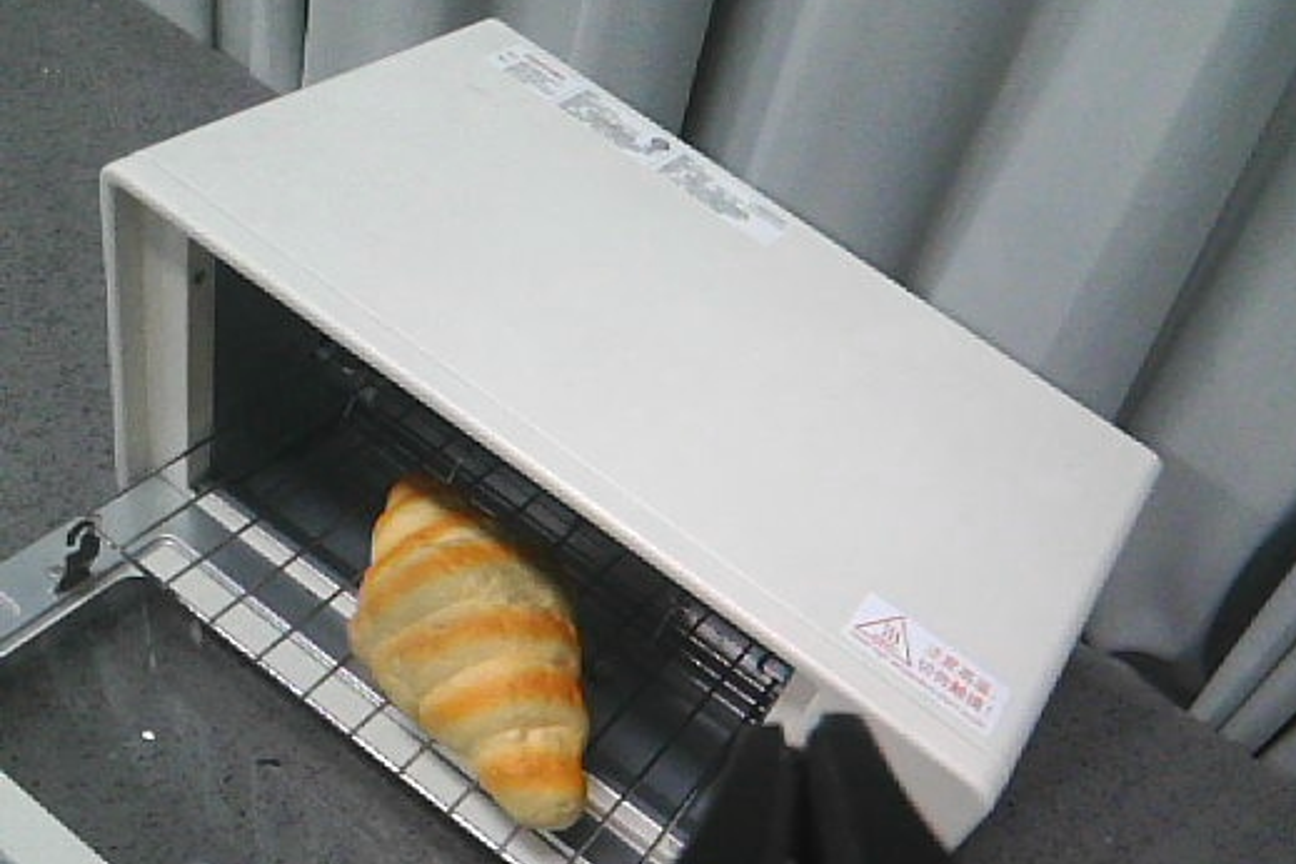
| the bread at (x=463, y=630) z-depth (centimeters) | 44 |
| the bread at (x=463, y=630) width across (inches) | 3 |
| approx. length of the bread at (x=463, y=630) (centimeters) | 11 |
